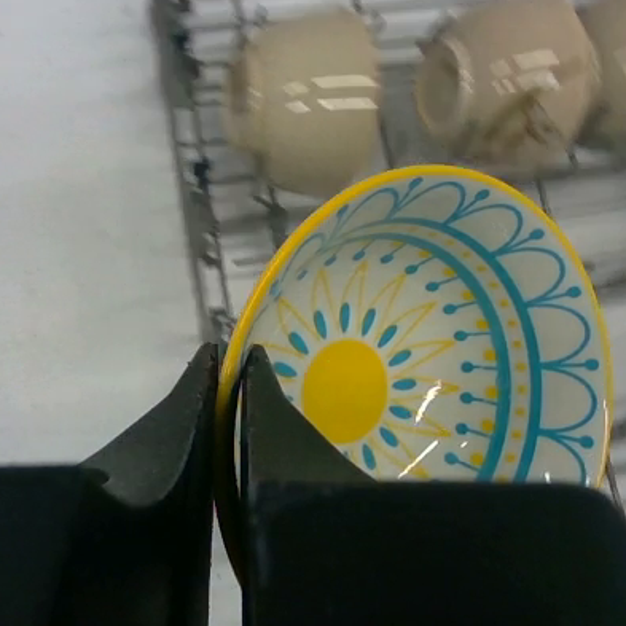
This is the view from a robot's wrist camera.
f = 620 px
Operator: From the camera, how far is the beige bowl @ x=301, y=85?
Robot: I'd estimate 340 millimetres.
Operator: Tell me how wide the beige bowl @ x=301, y=85 is.
Robot: Approximately 94 millimetres.
